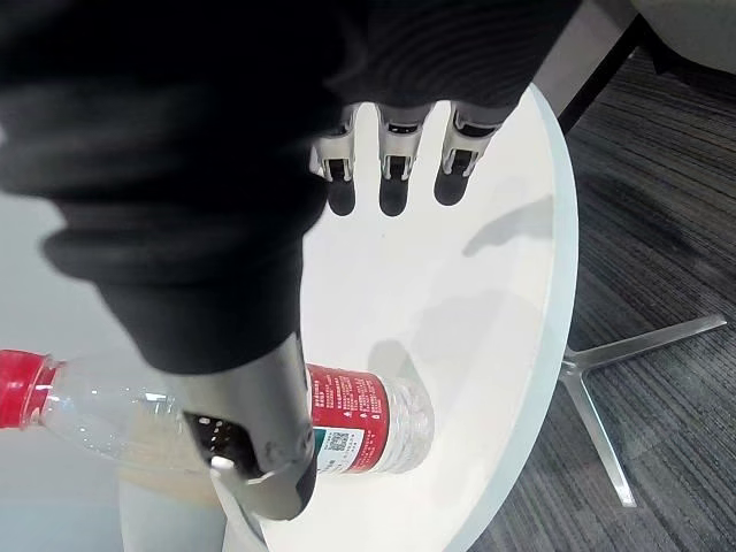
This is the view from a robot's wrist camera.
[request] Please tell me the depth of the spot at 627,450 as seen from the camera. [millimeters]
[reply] 601
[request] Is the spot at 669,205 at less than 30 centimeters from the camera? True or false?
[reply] false
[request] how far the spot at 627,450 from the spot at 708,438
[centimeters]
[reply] 11.8
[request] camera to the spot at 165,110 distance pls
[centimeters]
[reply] 4.2
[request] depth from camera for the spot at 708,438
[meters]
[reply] 0.522
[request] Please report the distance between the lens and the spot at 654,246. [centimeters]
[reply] 67.4
